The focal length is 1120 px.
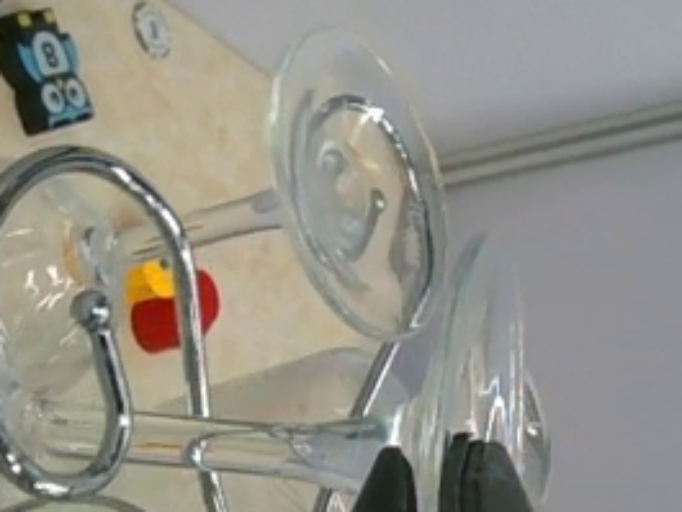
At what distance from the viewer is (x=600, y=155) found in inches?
43.53

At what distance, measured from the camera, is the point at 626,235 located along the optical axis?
107.9 cm

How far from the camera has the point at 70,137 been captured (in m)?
0.716

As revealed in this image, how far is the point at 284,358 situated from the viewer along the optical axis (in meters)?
0.908

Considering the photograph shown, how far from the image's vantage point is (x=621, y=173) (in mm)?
1094

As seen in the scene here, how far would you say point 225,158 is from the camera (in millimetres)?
885

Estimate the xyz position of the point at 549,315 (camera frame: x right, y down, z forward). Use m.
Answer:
(0.210, 0.060, 1.097)

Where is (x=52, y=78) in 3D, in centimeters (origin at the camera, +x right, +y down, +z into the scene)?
(-16.9, -10.4, 68.6)

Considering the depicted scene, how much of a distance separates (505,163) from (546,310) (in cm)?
15.8

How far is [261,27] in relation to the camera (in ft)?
2.944

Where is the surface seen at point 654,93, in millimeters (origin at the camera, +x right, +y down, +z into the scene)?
(299, -153, 1041)

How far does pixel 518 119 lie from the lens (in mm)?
1086

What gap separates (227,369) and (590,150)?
46.8 cm

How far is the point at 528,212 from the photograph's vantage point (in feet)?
3.707

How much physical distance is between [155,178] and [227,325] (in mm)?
123
